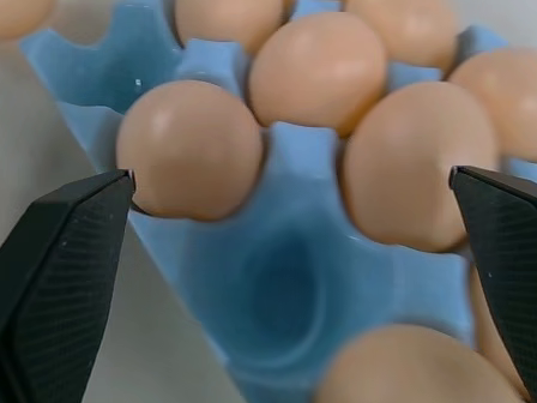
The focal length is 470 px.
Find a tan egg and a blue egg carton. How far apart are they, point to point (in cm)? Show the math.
Tan egg: at (426, 128), depth ~ 12.1 cm
Blue egg carton: at (282, 281), depth ~ 12.7 cm
Difference across the image ~ 5.5 cm
Depth difference = 12.7 - 12.1 = 0.6 cm
Total distance = sqrt(difference across the image**2 + depth difference**2) = sqrt(5.5**2 + 0.6**2) = 5.5 cm
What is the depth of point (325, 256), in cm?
12.6
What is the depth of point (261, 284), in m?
0.13
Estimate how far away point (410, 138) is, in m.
0.12
